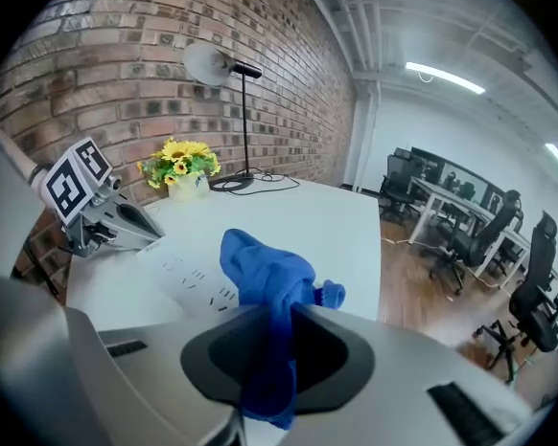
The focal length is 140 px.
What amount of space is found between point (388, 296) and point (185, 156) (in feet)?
5.02

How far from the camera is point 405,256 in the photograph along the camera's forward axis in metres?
1.36

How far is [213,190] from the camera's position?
46.9 centimetres

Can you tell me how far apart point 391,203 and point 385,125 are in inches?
68.48

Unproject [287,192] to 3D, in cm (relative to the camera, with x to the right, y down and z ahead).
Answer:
(2.7, -10.1, 47.9)

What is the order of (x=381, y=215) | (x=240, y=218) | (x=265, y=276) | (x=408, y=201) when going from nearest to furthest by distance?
(x=265, y=276) < (x=240, y=218) < (x=408, y=201) < (x=381, y=215)

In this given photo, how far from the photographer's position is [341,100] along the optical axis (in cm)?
164.1

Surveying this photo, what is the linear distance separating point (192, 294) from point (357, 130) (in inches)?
151.36

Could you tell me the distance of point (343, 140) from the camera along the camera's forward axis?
2.33 m

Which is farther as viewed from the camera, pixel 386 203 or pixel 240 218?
pixel 386 203

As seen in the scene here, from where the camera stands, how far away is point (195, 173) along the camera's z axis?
1.078 feet

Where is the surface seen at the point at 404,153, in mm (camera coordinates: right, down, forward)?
(2113, -1209, 1868)

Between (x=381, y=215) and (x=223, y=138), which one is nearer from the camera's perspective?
(x=223, y=138)

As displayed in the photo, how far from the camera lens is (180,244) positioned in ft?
0.73

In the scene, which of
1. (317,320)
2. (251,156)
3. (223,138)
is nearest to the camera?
(317,320)

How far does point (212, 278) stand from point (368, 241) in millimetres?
281

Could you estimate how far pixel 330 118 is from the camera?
4.812 feet

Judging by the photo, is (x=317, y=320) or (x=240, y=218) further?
(x=240, y=218)

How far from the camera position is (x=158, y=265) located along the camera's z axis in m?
0.18

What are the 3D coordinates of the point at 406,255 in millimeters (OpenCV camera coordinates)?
(1533, 374, 1381)

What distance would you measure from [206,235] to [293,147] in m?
1.00

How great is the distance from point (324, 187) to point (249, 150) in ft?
1.35

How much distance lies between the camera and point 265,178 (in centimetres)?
63.4
